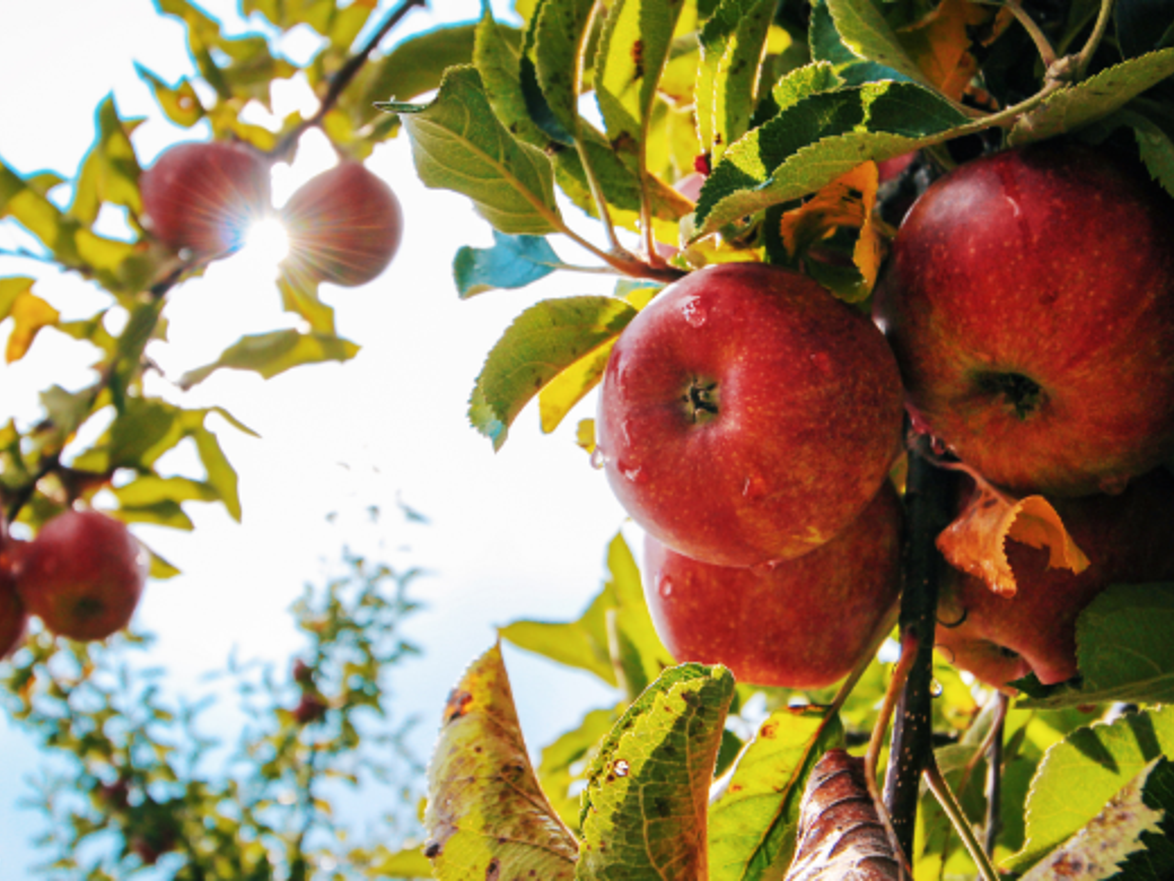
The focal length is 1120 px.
Let's figure out how wide the curled dry leaf located at <994, 531> is. Use inches.
1.1
Say how far the apple located at <1055, 317> is from the curled dry leaf located at <994, 531>. Use inches.
1.9
